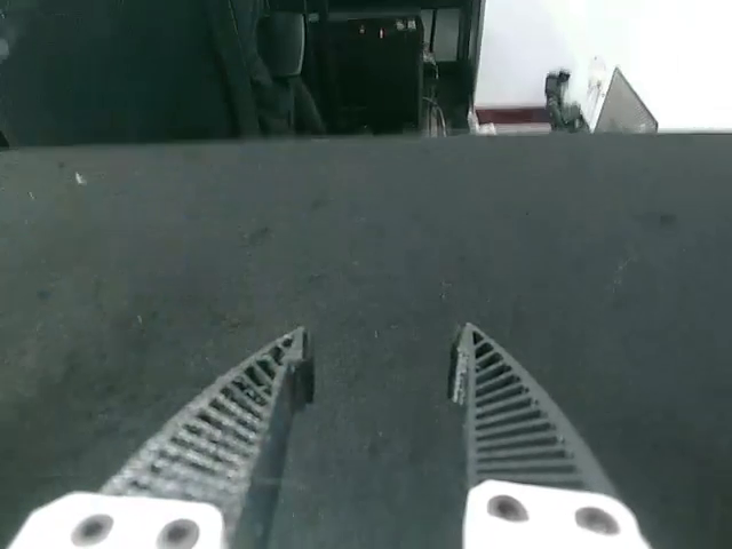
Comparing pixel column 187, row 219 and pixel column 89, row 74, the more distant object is pixel column 89, row 74.
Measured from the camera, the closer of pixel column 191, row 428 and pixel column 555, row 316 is pixel column 191, row 428.
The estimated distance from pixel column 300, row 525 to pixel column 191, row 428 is 5.6 inches.
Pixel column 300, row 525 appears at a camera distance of 8.6 inches.
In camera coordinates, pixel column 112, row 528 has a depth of 3.0 inches.
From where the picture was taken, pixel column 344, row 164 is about 15.2 inches away.
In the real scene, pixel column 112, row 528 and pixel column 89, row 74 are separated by 24.9 inches, point to point.
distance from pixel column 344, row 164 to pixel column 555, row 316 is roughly 7.5 inches
